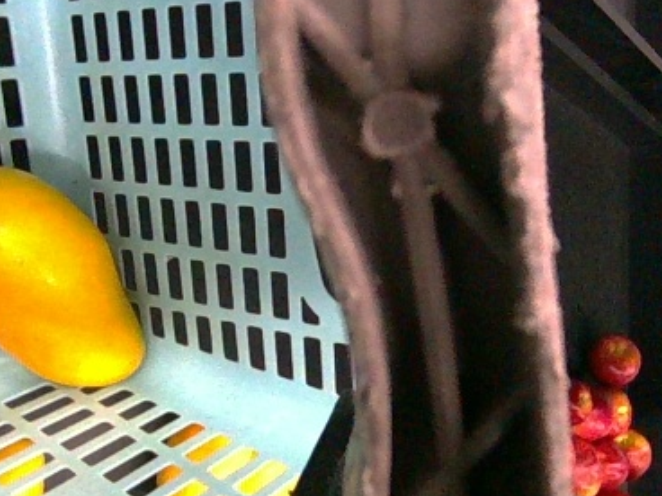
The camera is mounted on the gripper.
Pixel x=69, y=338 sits 0.298 m from the camera.
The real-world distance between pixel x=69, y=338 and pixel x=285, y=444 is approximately 0.101 m.
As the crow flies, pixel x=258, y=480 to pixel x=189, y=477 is 0.026 m.
